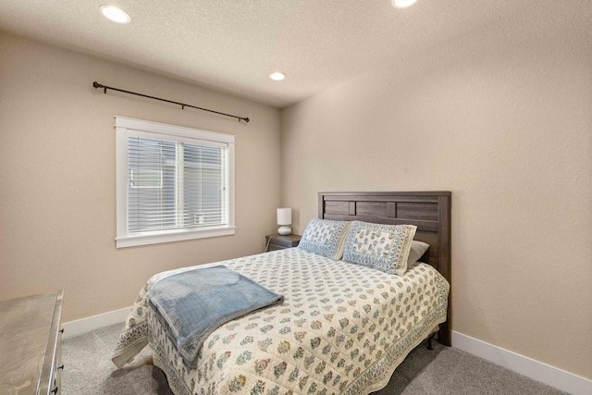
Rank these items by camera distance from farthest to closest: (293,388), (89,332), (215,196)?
(215,196), (89,332), (293,388)

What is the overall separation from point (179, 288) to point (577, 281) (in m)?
2.58

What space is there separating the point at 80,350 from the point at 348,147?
3187 mm

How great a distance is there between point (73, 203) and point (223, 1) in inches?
86.5

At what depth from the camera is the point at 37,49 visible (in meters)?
2.24

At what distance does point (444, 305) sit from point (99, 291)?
3.20m

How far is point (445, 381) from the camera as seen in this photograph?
5.91ft

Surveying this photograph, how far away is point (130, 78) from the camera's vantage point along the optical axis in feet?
8.78

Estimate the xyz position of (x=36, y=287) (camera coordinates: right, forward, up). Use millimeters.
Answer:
(-2268, 2260, -784)

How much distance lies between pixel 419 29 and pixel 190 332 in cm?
262

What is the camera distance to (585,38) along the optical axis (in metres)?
1.65

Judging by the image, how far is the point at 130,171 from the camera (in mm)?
2705

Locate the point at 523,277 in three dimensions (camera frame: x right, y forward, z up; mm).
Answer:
(1657, 1887, -580)

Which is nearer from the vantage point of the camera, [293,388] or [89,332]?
[293,388]

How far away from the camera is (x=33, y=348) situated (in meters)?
1.00

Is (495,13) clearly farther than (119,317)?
No

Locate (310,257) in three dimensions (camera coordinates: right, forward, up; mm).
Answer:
(140, 2531, -589)

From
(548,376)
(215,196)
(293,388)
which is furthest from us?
(215,196)

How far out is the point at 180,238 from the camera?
3.03 meters

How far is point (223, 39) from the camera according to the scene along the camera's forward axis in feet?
7.16

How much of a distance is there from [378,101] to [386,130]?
336 millimetres

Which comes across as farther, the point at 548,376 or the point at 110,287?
the point at 110,287

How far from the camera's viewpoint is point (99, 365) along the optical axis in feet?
6.46
